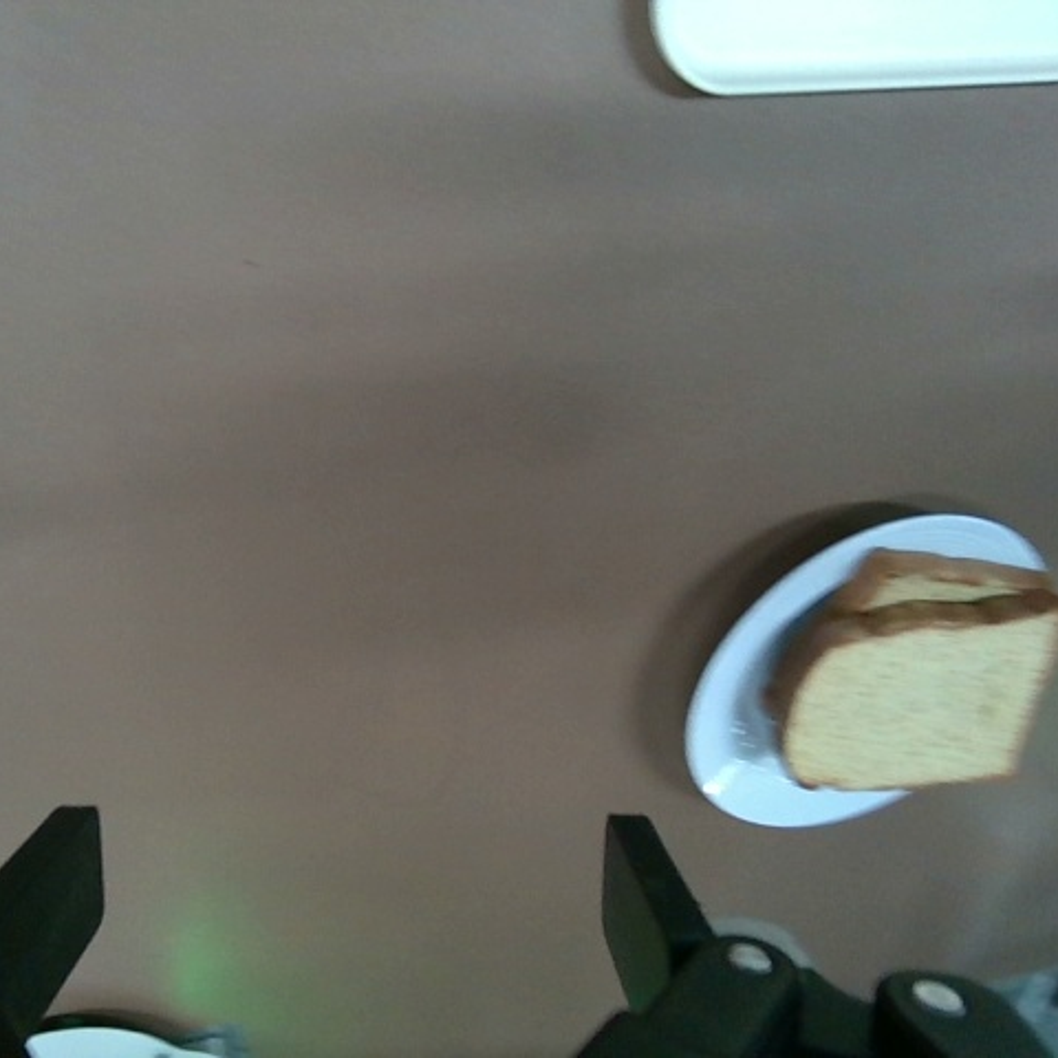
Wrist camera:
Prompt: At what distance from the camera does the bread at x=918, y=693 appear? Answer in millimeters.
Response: 443

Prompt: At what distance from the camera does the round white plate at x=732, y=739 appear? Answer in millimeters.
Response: 491

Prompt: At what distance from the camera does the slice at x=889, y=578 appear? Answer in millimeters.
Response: 423

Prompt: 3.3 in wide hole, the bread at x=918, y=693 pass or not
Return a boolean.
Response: False

